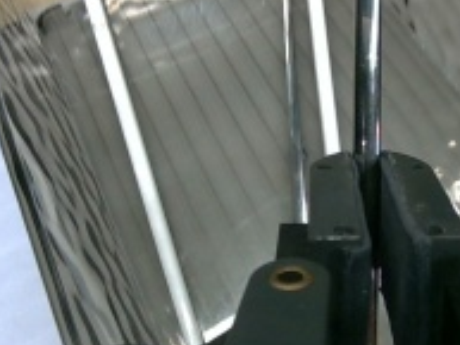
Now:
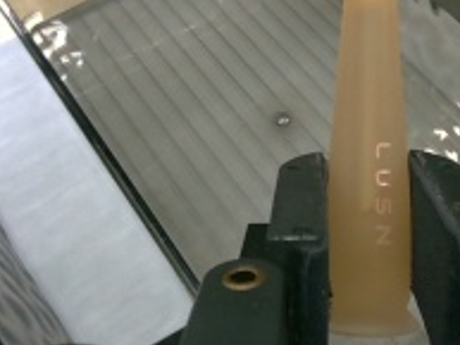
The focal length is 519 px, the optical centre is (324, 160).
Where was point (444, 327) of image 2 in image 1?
on the gripper
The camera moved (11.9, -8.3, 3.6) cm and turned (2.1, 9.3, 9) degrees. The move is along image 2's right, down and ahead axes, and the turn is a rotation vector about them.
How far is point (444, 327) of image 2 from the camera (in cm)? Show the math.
Match in image 1: it moves with the camera, so can't triangulate
Depth ≈ 7.7 cm
